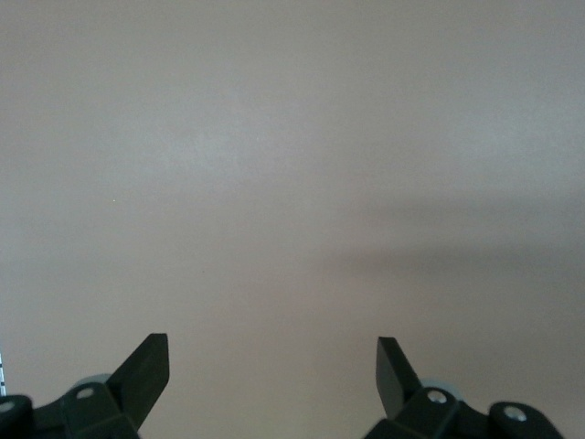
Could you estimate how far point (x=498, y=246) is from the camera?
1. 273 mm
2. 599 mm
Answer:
2. 599 mm
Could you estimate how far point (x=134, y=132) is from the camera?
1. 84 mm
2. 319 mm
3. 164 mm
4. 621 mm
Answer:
4. 621 mm
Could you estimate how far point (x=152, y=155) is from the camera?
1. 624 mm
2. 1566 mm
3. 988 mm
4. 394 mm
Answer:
1. 624 mm
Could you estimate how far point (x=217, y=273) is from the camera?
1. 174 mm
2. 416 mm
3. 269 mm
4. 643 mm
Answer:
4. 643 mm
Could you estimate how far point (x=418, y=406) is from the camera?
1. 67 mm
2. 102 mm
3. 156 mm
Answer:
2. 102 mm
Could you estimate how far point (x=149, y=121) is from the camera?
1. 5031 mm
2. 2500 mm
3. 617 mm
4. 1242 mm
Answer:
3. 617 mm
